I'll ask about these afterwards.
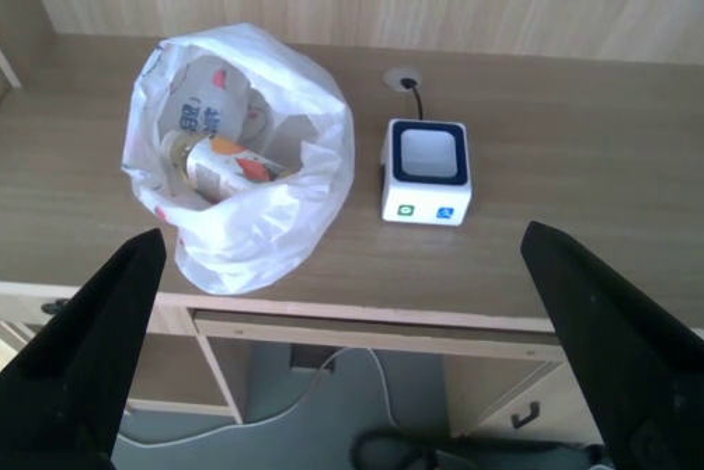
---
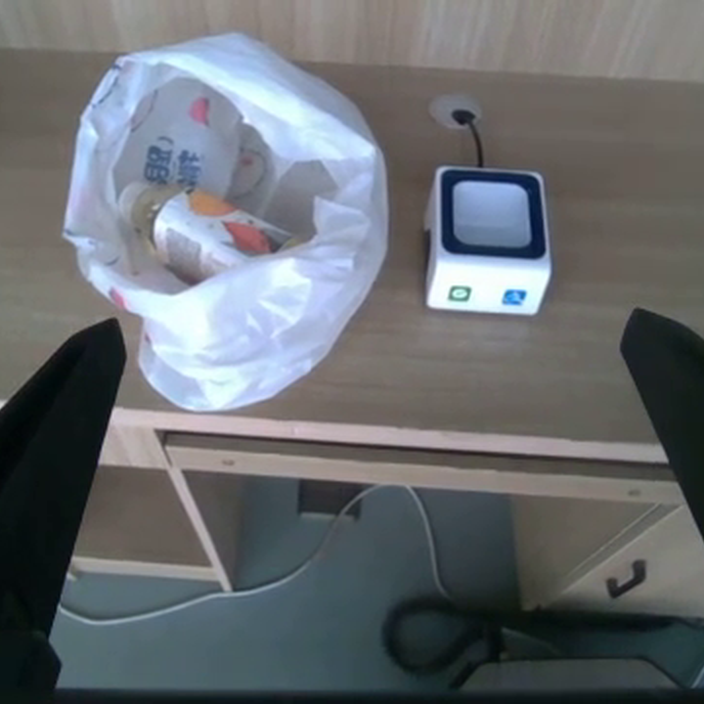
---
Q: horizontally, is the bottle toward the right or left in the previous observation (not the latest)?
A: left
